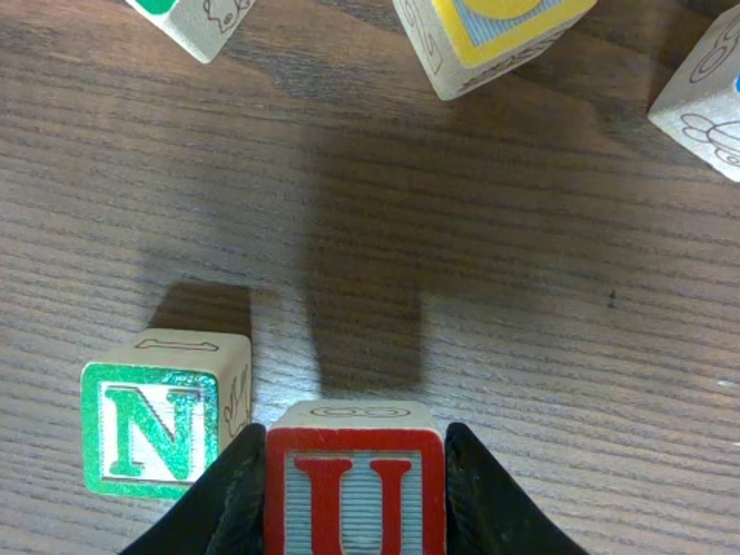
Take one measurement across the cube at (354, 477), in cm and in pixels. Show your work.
True span ≈ 2.8 cm
Opposite edges: (267, 477), (444, 477)
Span in pixels = 444 - 267 = 177 px
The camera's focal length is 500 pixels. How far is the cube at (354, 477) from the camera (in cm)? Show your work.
Distance from the camera = focal length * true span / span in pixels = 500 * 2.8 / 177 = 7.9 cm
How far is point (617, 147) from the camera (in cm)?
12.4
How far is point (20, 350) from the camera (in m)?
0.14
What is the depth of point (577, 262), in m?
0.13
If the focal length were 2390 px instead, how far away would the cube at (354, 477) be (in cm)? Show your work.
Distance from the camera = focal length * true span / span in pixels = 2390 * 2.8 / 177 = 37.8 cm
